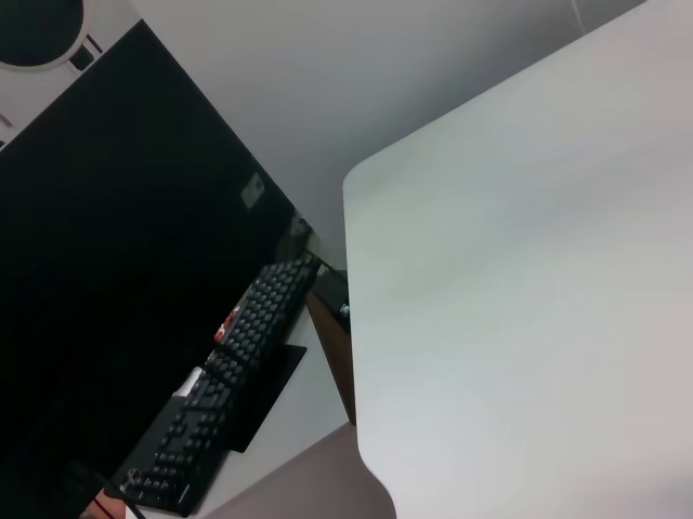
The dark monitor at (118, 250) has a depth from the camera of 758 millimetres.
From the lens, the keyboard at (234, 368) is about 908 millimetres away.
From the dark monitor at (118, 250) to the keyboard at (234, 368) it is 244 millimetres.
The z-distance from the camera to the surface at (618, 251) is 451 millimetres.
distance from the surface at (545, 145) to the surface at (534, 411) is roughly 269 millimetres
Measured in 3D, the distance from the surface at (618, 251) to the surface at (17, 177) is 563 millimetres.
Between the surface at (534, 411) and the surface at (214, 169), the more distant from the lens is the surface at (214, 169).
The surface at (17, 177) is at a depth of 663 millimetres.
